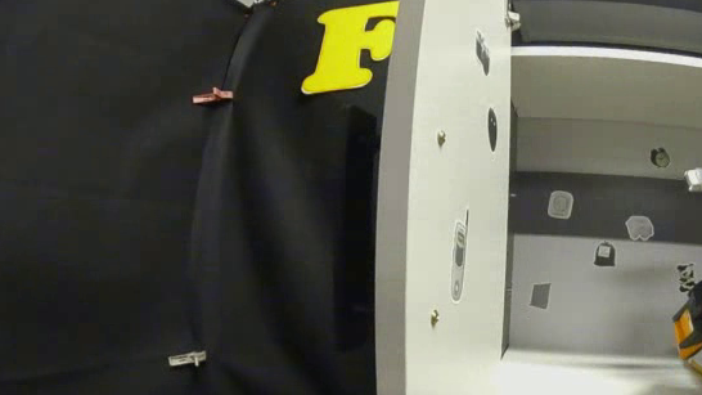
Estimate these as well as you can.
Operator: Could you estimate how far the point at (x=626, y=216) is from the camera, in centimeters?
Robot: 53.6 centimeters
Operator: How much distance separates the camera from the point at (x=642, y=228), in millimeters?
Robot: 521 millimeters
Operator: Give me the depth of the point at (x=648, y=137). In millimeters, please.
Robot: 541 millimeters
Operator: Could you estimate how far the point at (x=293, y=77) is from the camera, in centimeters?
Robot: 103.3 centimeters
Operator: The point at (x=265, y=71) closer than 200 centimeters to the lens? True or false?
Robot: True
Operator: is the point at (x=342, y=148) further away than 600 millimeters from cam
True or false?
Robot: True
